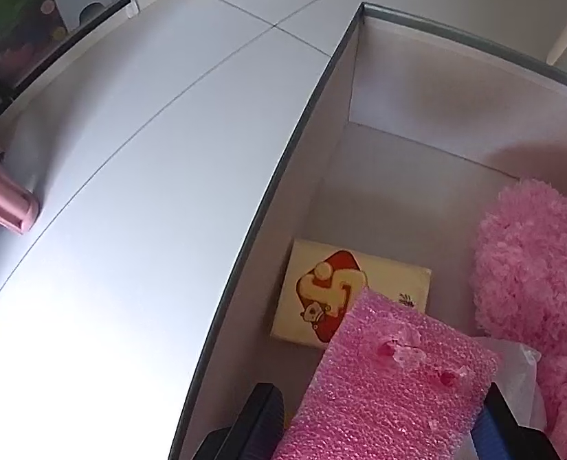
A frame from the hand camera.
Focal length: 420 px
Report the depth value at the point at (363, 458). 0.084m
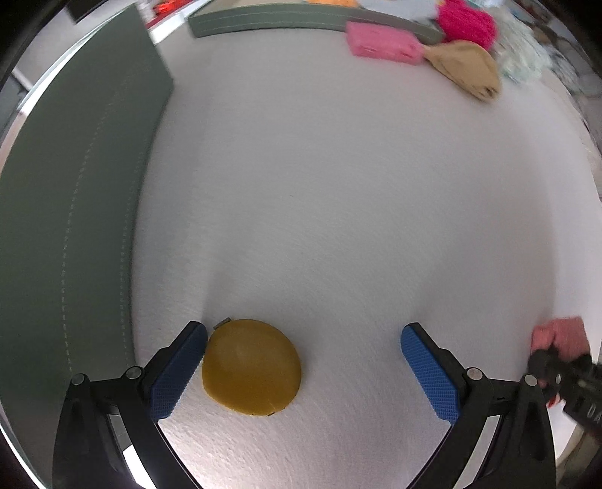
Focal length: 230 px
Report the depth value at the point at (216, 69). 0.158m
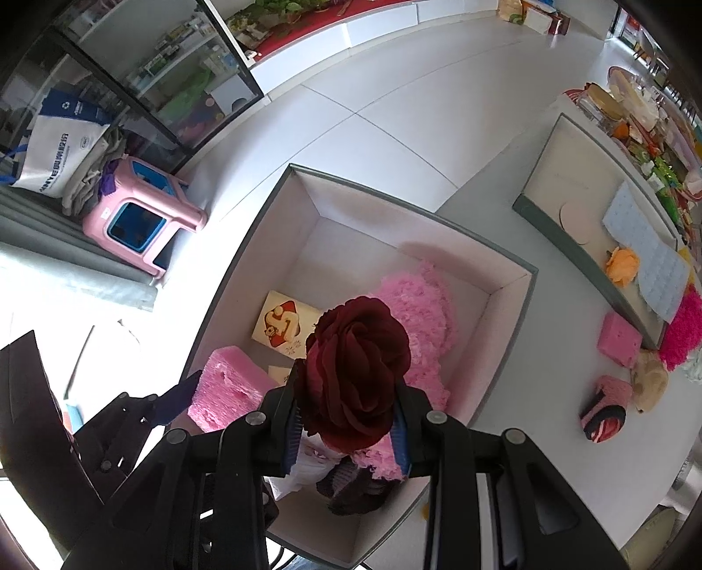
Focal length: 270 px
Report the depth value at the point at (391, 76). 0.896m
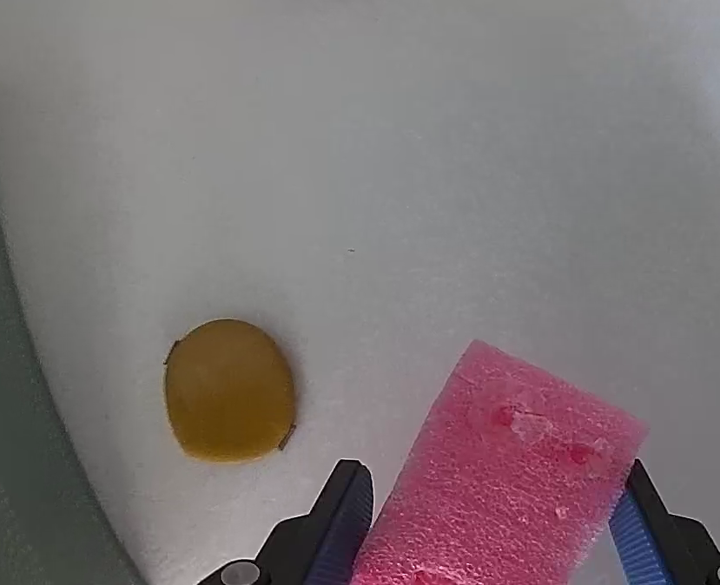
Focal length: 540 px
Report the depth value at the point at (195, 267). 0.186m
